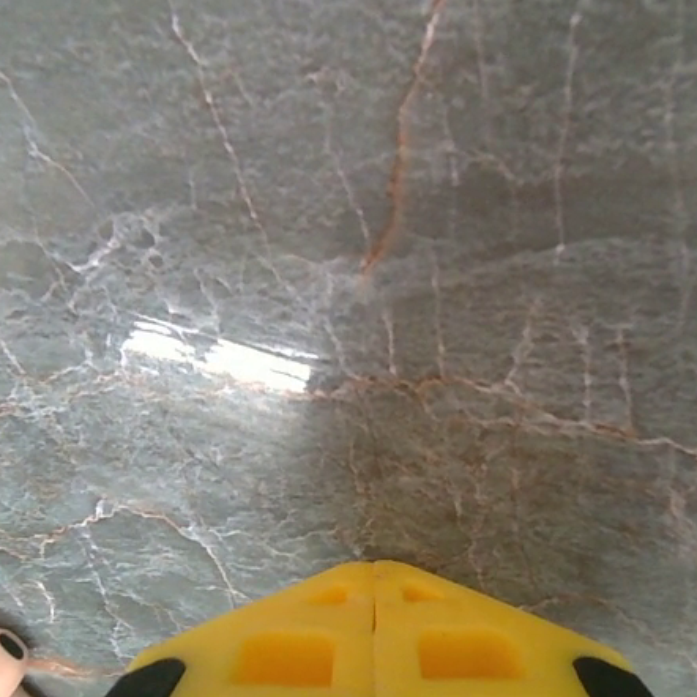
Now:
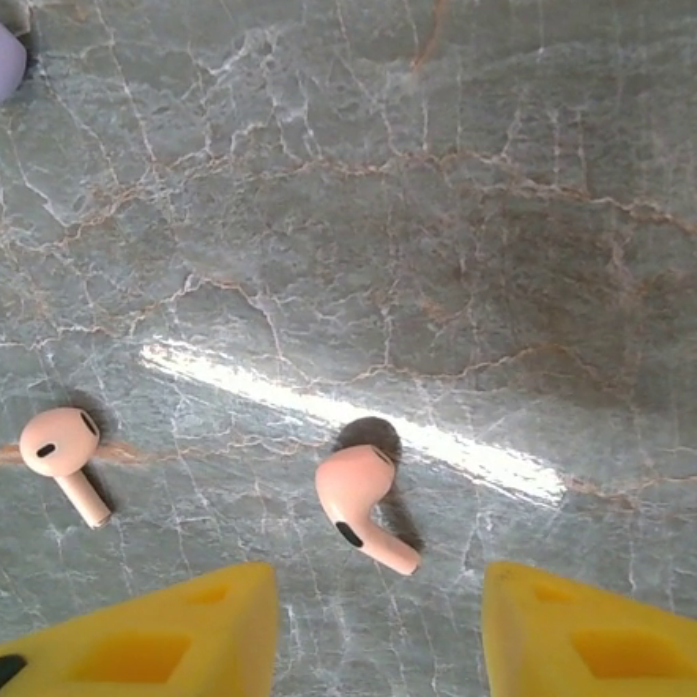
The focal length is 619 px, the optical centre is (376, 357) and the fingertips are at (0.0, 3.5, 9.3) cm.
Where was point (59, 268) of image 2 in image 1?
out of view
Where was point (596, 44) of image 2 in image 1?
[648, 242]
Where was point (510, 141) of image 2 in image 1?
[517, 365]
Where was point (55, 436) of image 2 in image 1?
out of view
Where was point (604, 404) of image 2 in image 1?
[657, 659]
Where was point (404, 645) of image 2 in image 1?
out of view
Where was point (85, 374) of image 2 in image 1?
out of view
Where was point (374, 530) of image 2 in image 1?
out of view
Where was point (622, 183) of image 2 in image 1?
[685, 422]
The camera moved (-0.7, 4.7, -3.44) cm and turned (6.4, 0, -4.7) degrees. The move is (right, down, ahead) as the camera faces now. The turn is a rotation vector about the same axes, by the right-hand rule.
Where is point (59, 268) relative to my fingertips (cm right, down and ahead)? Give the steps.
Match in image 1: out of view, so can't triangulate
Depth: about 13.6 cm
Right of the camera = (x - centre x) * depth / focal length = (59 - 376) * 13.6 / 619 = -7.0 cm
Down from the camera = (y - centre y) * depth / focal length = (268 - 357) * 13.6 / 619 = -2.0 cm
Offset = (right, down, depth) - fingertips = (-7.0, -2.0, 13.6) - (0.0, 3.5, 9.3) = (-7.0, -5.5, 4.3) cm
Would closing now pinch that exact spot? no
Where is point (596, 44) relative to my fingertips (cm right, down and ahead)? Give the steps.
Match in image 1: (648, 242)
Lens distortion: small
Corrected for the turn = (648, 242) rotated by (-6.4, 0, 4.7) degrees = (650, 335)
Disparity in y = 335 - 44 = 291 px
Pixels from centre = 335 - 357 = -22 px
Depth = (focal length * move down - pixels from centre * move ahead) / disparity = (619 * 4.7 - (-22) * (-3.44)) / 291 = (2909.3 - 75.68) / 291 = 2833.62 / 291 = 9.7 cm
Right of the camera = (x - centre x) * depth / focal length = (596 - 376) * 9.7 / 619 = 3.4 cm
Down from the camera = (y - centre y) * depth / focal length = (44 - 357) * 9.7 / 619 = -4.9 cm
Offset = (right, down, depth) - fingertips = (3.4, -4.9, 9.7) - (0.0, 3.5, 9.3) = (3.4, -8.4, 0.4) cm
Would closing now pinch that exact spot? no
